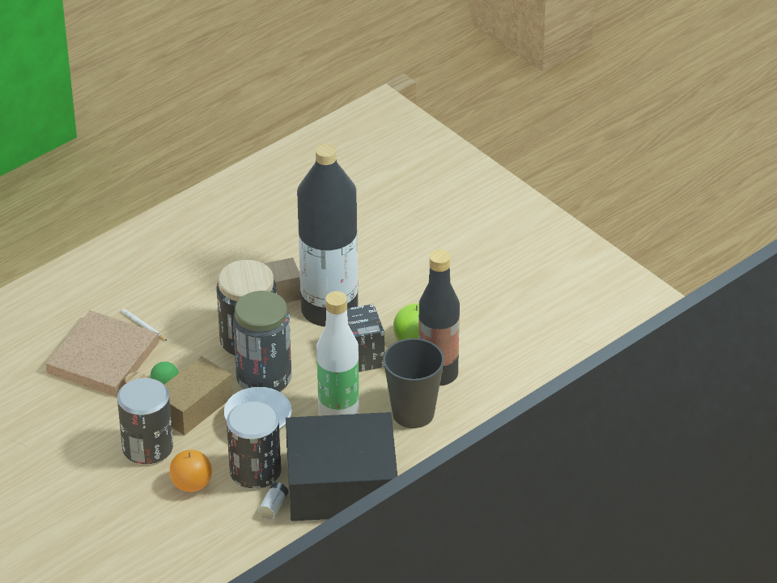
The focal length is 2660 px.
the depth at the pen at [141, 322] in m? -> 4.05
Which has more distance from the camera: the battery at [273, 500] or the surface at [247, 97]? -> surface at [247, 97]
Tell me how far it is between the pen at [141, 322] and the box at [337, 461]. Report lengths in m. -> 0.48
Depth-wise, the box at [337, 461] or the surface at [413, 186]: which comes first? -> box at [337, 461]
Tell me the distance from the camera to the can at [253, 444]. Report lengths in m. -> 3.74
